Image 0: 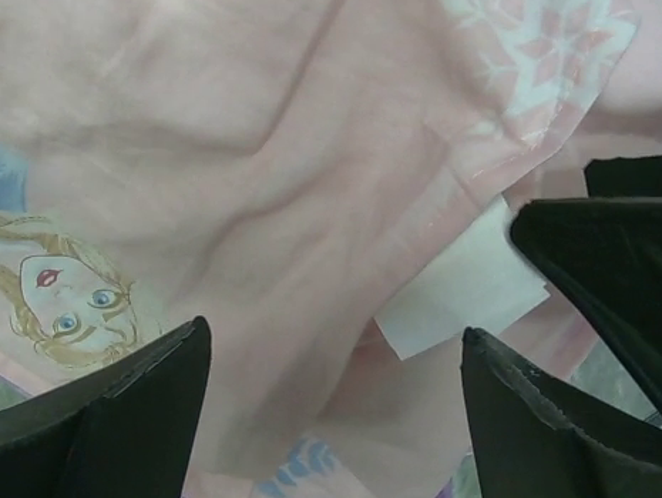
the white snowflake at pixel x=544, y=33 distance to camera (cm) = 17
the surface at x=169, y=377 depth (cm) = 12
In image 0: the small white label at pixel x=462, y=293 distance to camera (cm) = 17
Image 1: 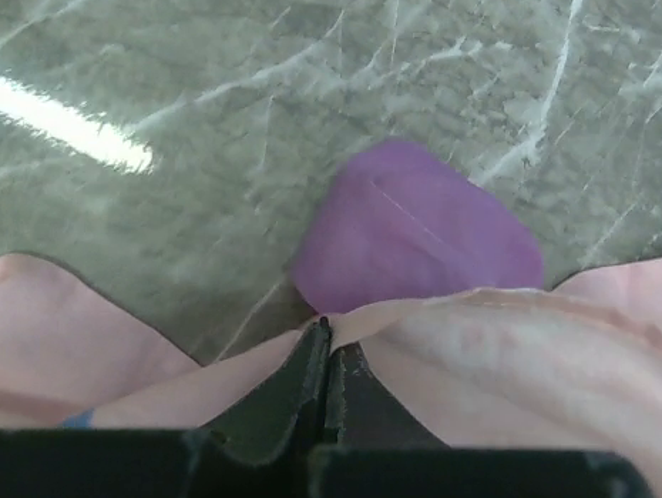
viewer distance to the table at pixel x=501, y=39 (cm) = 25
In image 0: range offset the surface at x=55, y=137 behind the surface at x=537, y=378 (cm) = 7
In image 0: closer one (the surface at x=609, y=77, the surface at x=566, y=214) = surface at x=566, y=214
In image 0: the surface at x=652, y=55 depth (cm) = 21
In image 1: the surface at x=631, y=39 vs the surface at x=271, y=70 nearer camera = surface at x=271, y=70
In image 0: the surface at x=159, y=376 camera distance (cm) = 11
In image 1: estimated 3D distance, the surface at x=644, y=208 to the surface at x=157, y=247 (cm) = 24
